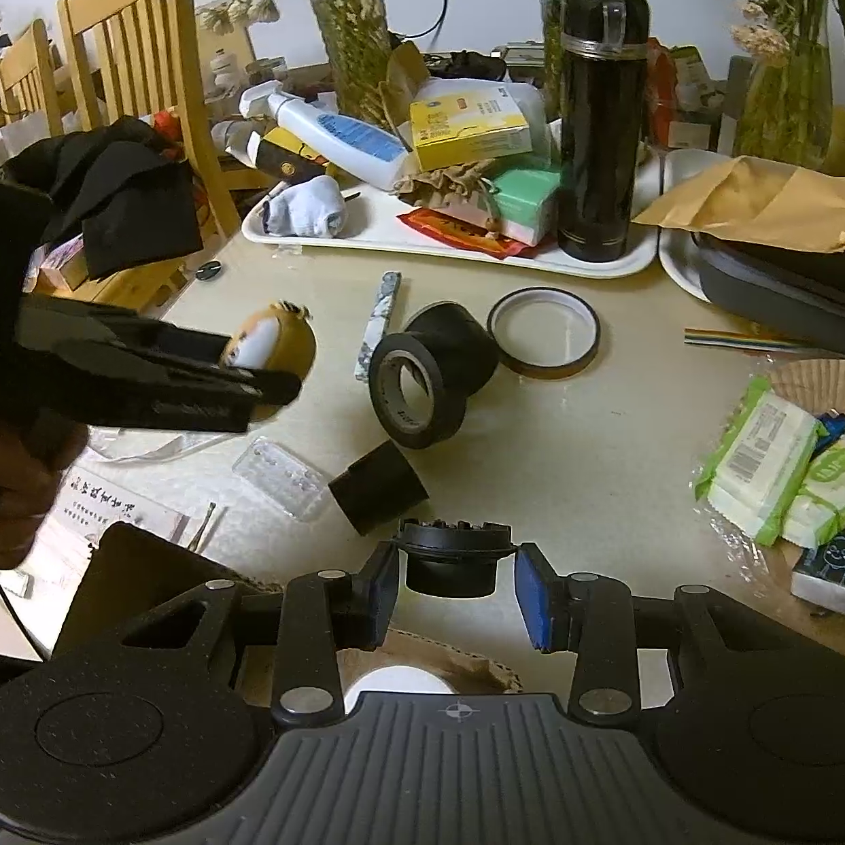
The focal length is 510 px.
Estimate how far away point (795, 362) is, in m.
0.304
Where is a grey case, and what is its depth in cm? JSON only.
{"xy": [809, 294], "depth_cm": 28.4}
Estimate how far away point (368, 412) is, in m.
0.354
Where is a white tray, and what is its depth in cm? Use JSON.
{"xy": [395, 237], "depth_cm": 46.0}
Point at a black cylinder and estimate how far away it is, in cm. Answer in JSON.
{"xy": [378, 486], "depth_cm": 28.0}
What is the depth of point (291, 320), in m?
0.255
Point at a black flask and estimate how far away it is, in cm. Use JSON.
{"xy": [593, 120], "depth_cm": 31.6}
